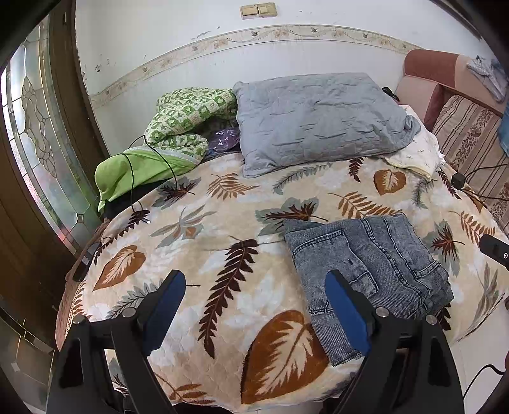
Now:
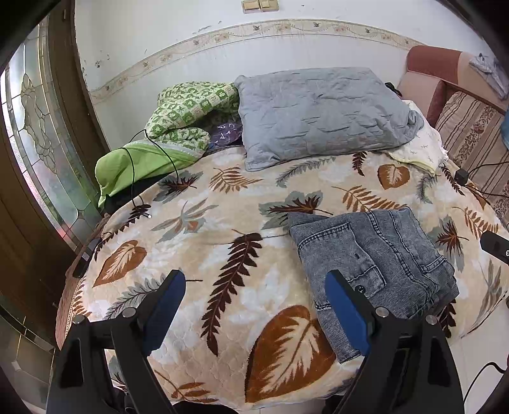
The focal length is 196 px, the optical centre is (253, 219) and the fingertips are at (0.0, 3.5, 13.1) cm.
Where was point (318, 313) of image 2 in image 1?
[312, 318]
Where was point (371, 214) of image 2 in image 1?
[365, 221]
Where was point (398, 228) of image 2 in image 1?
[392, 234]
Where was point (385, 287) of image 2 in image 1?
[378, 293]
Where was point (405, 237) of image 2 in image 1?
[398, 243]
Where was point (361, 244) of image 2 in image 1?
[354, 250]
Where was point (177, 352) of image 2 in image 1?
[174, 355]
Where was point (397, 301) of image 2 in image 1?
[389, 306]
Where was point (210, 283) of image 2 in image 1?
[207, 288]
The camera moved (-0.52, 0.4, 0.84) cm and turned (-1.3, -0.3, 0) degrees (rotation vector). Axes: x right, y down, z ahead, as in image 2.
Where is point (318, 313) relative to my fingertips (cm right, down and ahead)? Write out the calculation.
In image 1: (312, 318)
Lens distortion: too large to triangulate
Estimated depth ≈ 21.8 cm
Right of the camera ≈ 8.3 cm
Down from the camera ≈ 11.9 cm
Offset = (right, down, depth) − fingertips = (8.3, 11.9, 21.8) − (0.0, 3.5, 13.1) = (8.3, 8.4, 8.7) cm
Is that point where the fingertips would close? no
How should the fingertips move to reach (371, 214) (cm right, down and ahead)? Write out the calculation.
In image 1: (365, 221)
Lens distortion: too large to triangulate
Estimated depth ≈ 27.3 cm
Right of the camera ≈ 18.9 cm
Down from the camera ≈ -0.8 cm
Offset = (right, down, depth) − fingertips = (18.9, -0.8, 27.3) − (0.0, 3.5, 13.1) = (18.9, -4.3, 14.2) cm
Is that point where the fingertips would close? no
